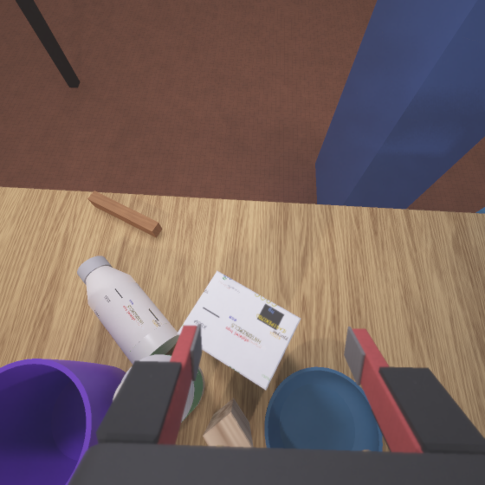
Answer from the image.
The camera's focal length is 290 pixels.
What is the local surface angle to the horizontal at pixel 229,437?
About 0°
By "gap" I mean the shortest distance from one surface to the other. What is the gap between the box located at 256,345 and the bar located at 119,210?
About 11.7cm
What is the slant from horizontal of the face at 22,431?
About 87°
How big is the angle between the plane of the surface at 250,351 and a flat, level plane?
About 0°
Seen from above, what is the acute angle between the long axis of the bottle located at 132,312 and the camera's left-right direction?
About 46°
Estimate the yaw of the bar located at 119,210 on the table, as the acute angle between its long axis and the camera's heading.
About 64°
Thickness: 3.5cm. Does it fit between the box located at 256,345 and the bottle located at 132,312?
Nope
